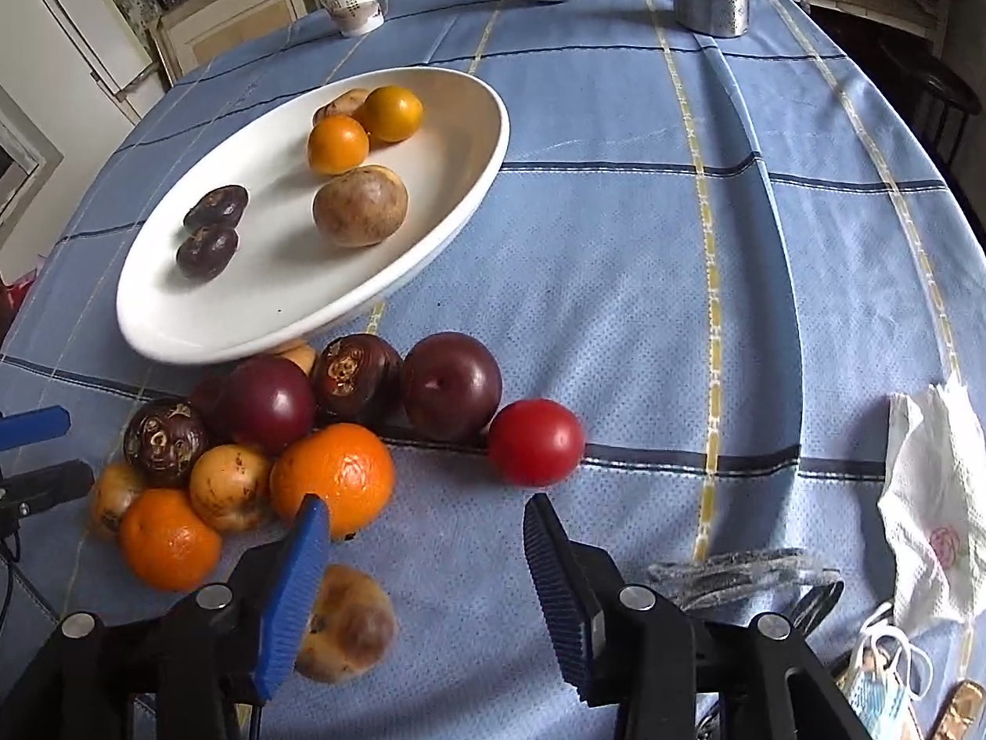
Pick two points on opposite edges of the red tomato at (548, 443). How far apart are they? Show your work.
Physical size ≈ 3.3 cm
Edges: (487, 443), (584, 443)
Size in the image = 584 - 487 = 97 px
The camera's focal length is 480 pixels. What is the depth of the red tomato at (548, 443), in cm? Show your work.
Distance = focal length * physical size / size in the image = 480 * 3.3 / 97 = 16.3 cm
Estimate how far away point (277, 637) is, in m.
0.073
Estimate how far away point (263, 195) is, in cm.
30.6
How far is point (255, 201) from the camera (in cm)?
30.4
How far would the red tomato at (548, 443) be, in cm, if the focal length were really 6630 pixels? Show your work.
Distance = focal length * physical size / size in the image = 6630 * 3.3 / 97 = 225.6 cm
